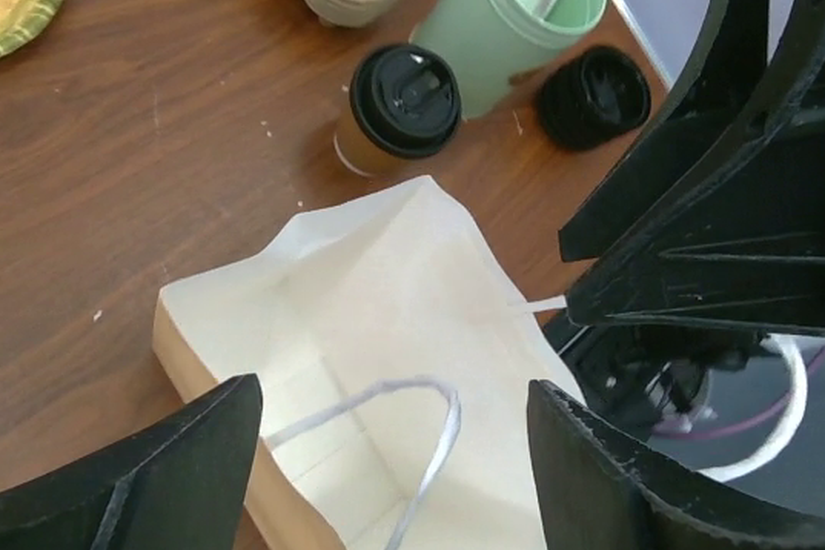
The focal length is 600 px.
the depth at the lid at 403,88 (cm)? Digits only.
43.8
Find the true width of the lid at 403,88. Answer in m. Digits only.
0.082
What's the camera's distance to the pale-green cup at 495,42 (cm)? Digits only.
46.8
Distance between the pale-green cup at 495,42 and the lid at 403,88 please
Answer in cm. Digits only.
9.0
